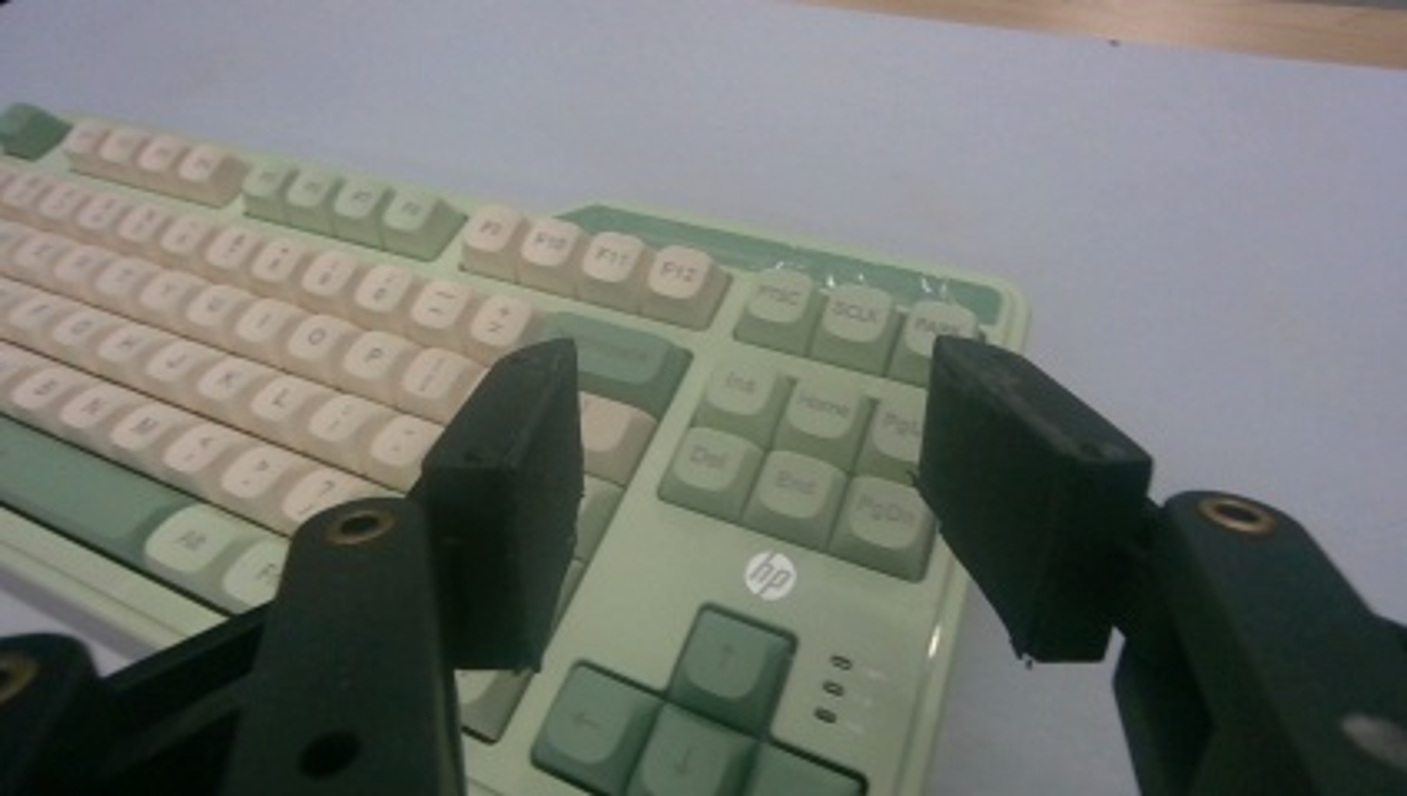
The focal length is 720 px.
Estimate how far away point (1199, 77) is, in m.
0.281
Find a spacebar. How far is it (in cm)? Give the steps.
Location: (64, 489)
Edge pixels: (66, 533), (98, 460)
Apparent span = sqrt((98 - 66)^2 + (533 - 460)^2) = 80 px
Physical span: about 1.8 cm
Distance from the camera = focal length * physical span / apparent span = 720 * 1.8 / 80 = 16.2 cm
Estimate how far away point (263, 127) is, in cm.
31.8
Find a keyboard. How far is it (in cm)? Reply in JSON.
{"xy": [267, 306], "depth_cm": 19.6}
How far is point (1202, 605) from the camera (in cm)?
6.3
